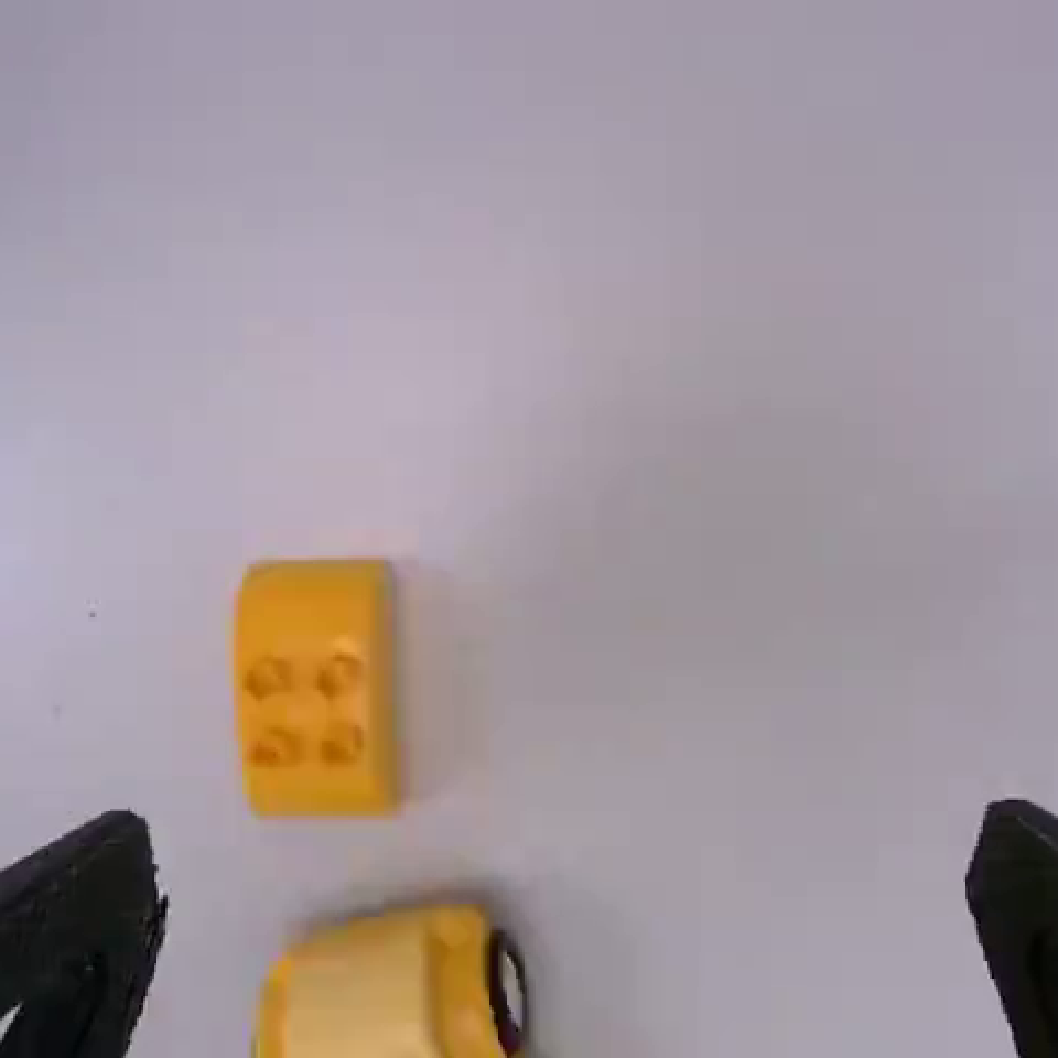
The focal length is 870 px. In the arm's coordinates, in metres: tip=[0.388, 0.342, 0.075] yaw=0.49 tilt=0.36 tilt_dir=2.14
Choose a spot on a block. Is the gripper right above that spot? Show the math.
Block: pixel (311, 651)
Where the gripper would land: (584, 643)
Offset right in the picture ≈ -0.058 m
Offset up in the picture ≈ 0.004 m
Picture right, in the arm's axes = (cos(yaw), sin(yaw)) = (cos(0.49), sin(0.49)) = (0.882, 0.471)
Picture up, in the arm's axes = (-sin(yaw), cos(yaw)) = (-0.471, 0.882)
Move = offset right × picture right + offset up × picture up = -0.058 × (0.882, 0.471) + 0.004 × (-0.471, 0.882) = (-0.053, -0.024) m
New position = tip + move = (0.388, 0.342) + (-0.053, -0.024) = (0.335, 0.318) m
Distance to move = √((-0.053)² + (-0.024)²) = 0.058 m
Lined up (within 0.02 m)? 0.058 ≥ 0.02, so no
